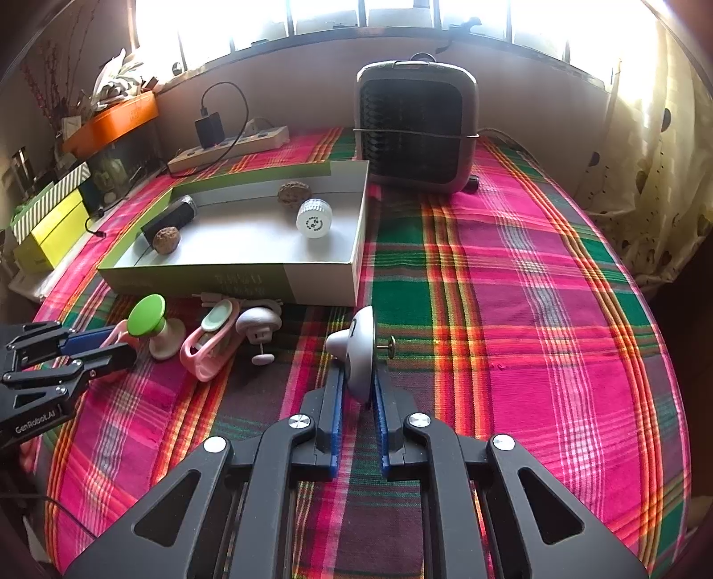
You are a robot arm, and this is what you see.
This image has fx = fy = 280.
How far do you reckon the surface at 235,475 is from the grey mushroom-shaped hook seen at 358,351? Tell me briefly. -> Looks like 63 mm.
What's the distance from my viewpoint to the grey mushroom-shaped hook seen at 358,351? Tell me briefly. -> 104 mm from the camera.
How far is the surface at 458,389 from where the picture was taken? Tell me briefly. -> It's roughly 127 mm from the lens.
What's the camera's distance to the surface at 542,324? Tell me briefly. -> Its depth is about 146 mm.
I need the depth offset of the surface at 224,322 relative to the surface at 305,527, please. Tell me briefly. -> 52 mm more distance.
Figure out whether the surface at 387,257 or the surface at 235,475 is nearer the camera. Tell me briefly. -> Looks like the surface at 235,475.
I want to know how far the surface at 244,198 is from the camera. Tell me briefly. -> Close to 271 mm.
